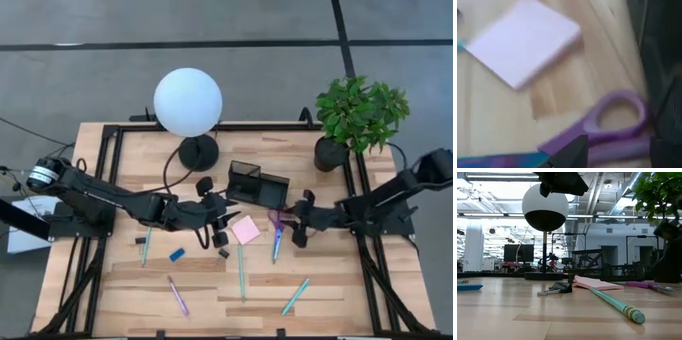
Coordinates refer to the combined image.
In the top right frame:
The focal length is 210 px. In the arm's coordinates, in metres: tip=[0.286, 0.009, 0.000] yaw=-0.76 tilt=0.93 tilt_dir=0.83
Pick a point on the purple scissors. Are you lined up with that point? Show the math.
Purple scissors: pixel (618, 141)
Going straight down, the gripper lands at: (618, 155)
Offset right in the image ≈ 0.001 m
Offset up in the image ≈ 0.008 m
Image right, in the arm's axes = (cos(yaw), sin(yaw)) = (cos(-0.76), sin(-0.76)) = (0.725, -0.689)
Image up, in the arm's axes = (-sin(yaw), cos(yaw)) = (0.689, 0.725)
Move = offset right × image right + offset up × image up = 0.001 × (0.725, -0.689) + 0.008 × (0.689, 0.725) = (0.006, 0.005) m
New position = tip + move = (0.286, 0.009) + (0.006, 0.005) = (0.292, 0.014) m
Distance to move = √(0.006² + 0.005²) = 0.008 m
Lined up (within 0.02 m)? 0.008 < 0.02, so yes
